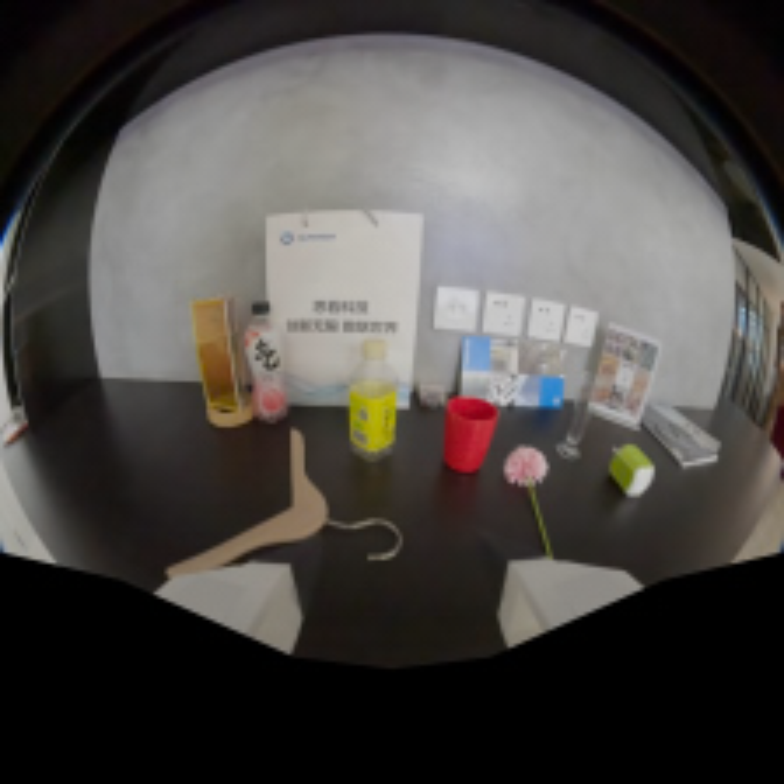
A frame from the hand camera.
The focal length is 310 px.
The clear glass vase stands 135 millimeters high.
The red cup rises 90 millimeters from the work surface.
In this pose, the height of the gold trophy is 207 millimeters.
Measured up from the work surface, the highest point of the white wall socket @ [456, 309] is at 217 millimeters.
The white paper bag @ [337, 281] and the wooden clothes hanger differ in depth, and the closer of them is the wooden clothes hanger.
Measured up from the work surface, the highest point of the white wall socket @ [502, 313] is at 219 millimeters.
